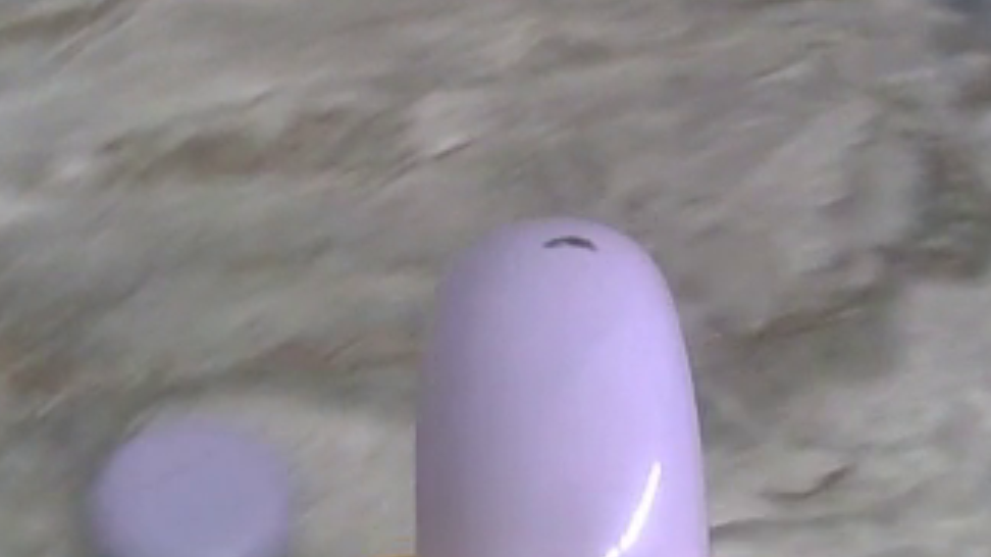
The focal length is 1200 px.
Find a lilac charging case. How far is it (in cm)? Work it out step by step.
Location: (564, 503)
Edge pixels: (417, 543), (705, 543)
Size in the image = 705 − 417 = 288 px
Actual size ≈ 1.8 cm
Distance from the camera = focal length × actual size ÷ size in the image = 1200 × 1.8 ÷ 288 = 7.5 cm
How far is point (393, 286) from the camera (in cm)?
39.7
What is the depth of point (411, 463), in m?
0.349
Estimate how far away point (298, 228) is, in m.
0.405
